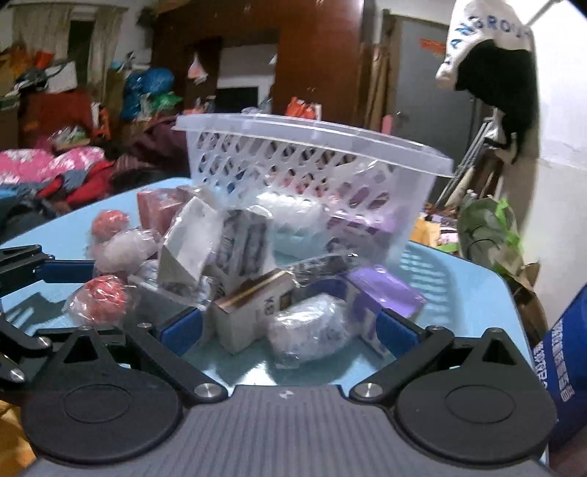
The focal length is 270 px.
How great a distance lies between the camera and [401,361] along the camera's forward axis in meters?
0.068

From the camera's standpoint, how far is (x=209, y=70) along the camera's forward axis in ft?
9.076

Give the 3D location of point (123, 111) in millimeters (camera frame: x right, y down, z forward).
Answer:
(-2049, -1651, 2602)

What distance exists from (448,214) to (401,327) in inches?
64.36

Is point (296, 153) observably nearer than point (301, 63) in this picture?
Yes

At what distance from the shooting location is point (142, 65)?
269.9 centimetres

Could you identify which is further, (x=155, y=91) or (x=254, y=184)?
(x=155, y=91)

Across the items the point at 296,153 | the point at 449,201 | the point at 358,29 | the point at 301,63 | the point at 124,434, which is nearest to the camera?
the point at 124,434

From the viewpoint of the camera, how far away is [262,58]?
102.02 inches

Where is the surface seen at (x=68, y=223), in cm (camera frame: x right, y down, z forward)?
(-30.2, -3.1, 28.1)

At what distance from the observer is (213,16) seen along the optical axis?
84.15 inches

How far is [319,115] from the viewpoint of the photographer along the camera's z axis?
7.183 feet

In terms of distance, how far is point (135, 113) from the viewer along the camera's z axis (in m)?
2.562

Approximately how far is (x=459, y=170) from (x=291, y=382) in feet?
5.995

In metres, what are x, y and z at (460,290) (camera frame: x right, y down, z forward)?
(0.183, 0.047, 0.251)

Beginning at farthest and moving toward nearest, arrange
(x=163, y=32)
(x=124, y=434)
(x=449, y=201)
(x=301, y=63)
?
(x=163, y=32), (x=301, y=63), (x=449, y=201), (x=124, y=434)

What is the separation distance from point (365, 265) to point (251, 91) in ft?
9.935

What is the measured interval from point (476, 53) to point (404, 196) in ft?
3.570

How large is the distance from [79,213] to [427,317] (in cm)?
45.4

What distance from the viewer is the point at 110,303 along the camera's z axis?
0.455 ft

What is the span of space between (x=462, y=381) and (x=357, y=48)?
251.4 centimetres

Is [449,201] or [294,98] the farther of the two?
[294,98]

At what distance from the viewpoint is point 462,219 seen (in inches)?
28.26
